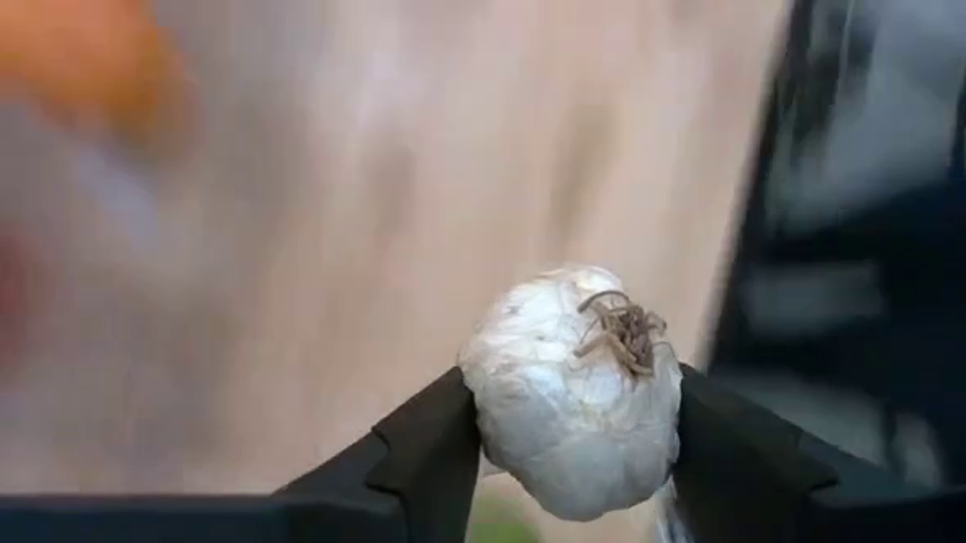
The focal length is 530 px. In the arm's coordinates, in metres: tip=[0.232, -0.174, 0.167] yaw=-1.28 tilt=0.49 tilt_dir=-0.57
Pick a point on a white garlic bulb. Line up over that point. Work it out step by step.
White garlic bulb: at (572, 390)
Going straight down, the gripper lands at: (576, 392)
Offset right in the image ≈ -0.012 m
Offset up in the image ≈ 0.006 m
Image right, in the arm's axes = (cos(yaw), sin(yaw)) = (cos(-1.28), sin(-1.28)) = (0.287, -0.958)
Image up, in the arm's axes = (-sin(yaw), cos(yaw)) = (0.958, 0.287)
Move = offset right × image right + offset up × image up = -0.012 × (0.287, -0.958) + 0.006 × (0.958, 0.287) = (0.002, 0.013) m
Goal = tip + move = (0.232, -0.174) + (0.002, 0.013) = (0.234, -0.161) m
Length of the move = √(0.002² + 0.013²) = 0.013 m
Lined up already (within 0.02 m)? 0.013 < 0.02, so yes
